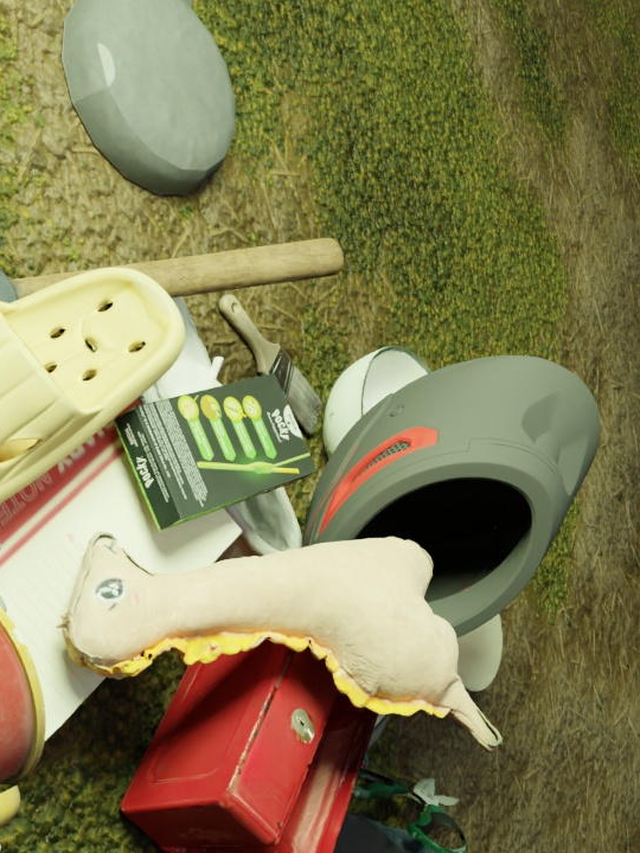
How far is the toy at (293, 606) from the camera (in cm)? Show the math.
Edges: (63, 637), (489, 721)
Real size across the view ≈ 27.4 cm
Apparent size = sqrt((489 - 63)^2 + (721 - 637)^2) = 434 px
Focal length ≈ 1090 px
Depth = focal length * real size / apparent size = 1090 * 27.4 / 434 = 68.8 cm
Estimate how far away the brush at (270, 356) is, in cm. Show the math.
Edges: (222, 296), (318, 422)
Real size across the view ≈ 13.8 cm
Apparent size = sqrt((318 - 222)^2 + (422 - 296)^2) = 158 px
Depth = focal length * real size / apparent size = 1090 * 13.8 / 158 = 95.2 cm
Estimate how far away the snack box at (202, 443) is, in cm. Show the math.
Edges: (132, 473), (294, 417)
Real size across the view ≈ 11.9 cm
Apparent size = sqrt((294 - 132)^2 + (473 - 417)^2) = 171 px
Depth = focal length * real size / apparent size = 1090 * 11.9 / 171 = 75.9 cm
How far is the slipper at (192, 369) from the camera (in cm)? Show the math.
Edges: (178, 298), (296, 548)
Real size across the view ≈ 21.3 cm
Apparent size = sqrt((296 - 178)^2 + (548 - 298)^2) = 276 px
Depth = focal length * real size / apparent size = 1090 * 21.3 / 276 = 84.1 cm
